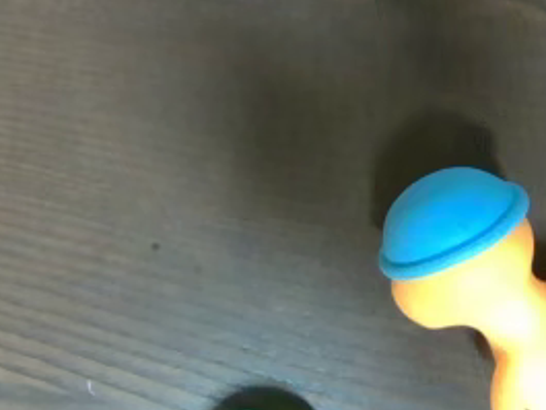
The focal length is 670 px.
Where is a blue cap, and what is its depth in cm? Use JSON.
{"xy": [460, 211], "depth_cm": 21.3}
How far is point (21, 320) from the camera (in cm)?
27.9
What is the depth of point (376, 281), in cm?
26.2
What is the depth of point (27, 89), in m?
0.293
